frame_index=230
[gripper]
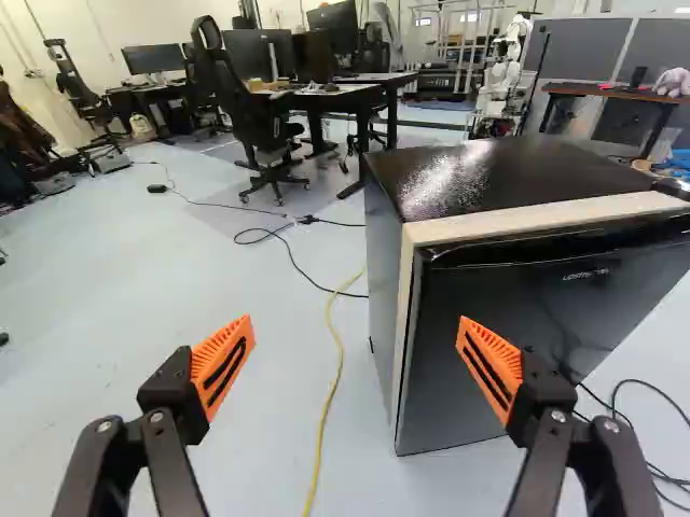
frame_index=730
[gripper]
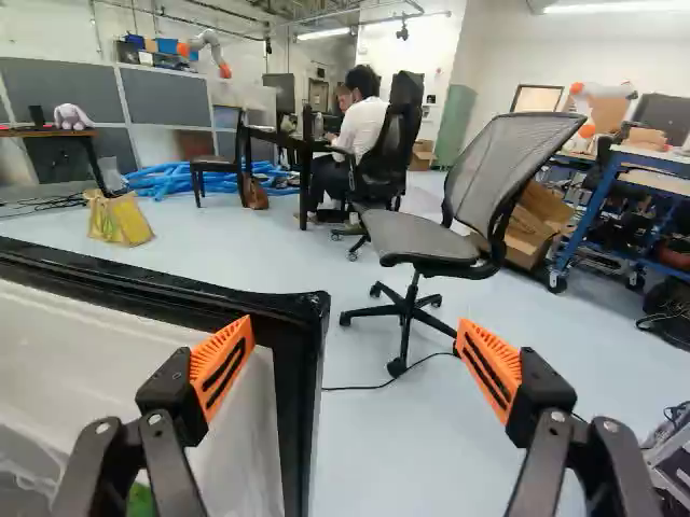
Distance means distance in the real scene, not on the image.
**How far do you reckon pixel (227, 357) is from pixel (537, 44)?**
290.1in

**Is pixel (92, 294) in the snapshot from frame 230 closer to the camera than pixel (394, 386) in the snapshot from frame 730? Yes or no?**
no

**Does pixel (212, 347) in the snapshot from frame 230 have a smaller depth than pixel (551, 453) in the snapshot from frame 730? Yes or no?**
no

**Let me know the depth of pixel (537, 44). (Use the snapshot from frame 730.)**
190.3in

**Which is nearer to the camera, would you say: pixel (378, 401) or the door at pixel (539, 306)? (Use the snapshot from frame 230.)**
the door at pixel (539, 306)

